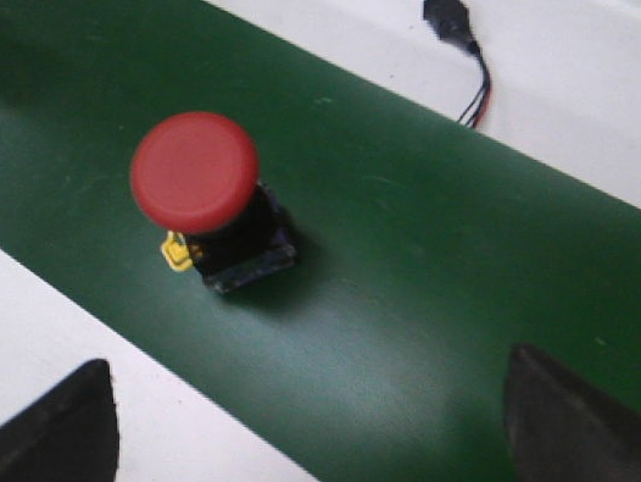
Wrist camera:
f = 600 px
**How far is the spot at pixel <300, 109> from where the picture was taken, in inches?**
10.1 inches

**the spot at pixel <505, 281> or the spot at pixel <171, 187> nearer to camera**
the spot at pixel <171, 187>

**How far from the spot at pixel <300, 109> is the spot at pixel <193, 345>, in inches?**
4.3 inches

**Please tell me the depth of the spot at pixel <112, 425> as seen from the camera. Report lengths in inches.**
4.3 inches

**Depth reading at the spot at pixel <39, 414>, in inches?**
3.5 inches

